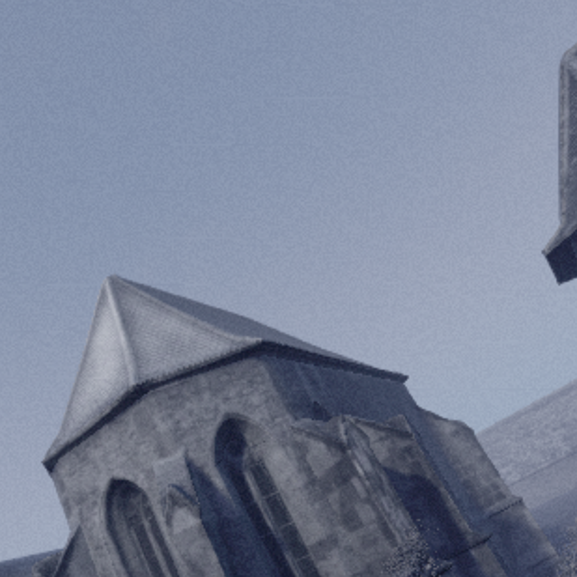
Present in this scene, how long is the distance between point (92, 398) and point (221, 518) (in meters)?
4.07

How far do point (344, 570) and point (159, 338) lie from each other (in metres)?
6.17

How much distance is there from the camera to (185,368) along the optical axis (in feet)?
37.9

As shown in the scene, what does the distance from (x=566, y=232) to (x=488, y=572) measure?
7726 millimetres

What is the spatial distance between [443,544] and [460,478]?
23.2 ft

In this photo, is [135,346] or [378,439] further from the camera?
[378,439]

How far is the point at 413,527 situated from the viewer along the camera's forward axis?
10.2 meters

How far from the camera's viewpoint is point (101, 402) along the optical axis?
11.8m

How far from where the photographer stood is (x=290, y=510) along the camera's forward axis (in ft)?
36.3

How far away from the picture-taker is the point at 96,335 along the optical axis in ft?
46.5

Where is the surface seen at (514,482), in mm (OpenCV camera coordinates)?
(21949, 19419, 59296)

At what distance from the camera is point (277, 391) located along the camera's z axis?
12.2 m

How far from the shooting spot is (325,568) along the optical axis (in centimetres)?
1048

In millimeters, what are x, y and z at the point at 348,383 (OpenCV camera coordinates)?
(1541, 2642, 16096)

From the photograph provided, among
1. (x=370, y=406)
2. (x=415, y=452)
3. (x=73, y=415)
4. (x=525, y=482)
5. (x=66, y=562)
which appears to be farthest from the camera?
(x=525, y=482)

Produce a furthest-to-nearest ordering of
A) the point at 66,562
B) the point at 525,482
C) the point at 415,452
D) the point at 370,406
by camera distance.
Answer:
the point at 525,482
the point at 370,406
the point at 415,452
the point at 66,562

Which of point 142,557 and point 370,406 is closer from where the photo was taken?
point 142,557

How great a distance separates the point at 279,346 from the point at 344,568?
4797 mm

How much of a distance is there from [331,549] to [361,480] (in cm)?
142

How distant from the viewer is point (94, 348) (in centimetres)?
1381

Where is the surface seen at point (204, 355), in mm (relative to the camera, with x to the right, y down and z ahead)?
(-1781, 1444, 12204)

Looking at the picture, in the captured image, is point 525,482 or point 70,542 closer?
point 70,542

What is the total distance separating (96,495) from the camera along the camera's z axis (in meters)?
11.1
